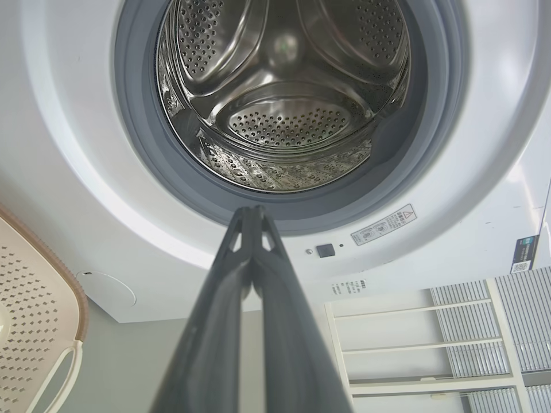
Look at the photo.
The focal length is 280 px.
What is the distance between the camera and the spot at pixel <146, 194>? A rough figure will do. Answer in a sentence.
It's roughly 36 centimeters from the lens.
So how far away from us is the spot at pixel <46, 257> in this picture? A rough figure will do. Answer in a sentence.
It's 35 centimeters away.
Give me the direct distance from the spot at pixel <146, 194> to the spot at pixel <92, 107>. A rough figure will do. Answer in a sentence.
The distance is about 12 centimeters.
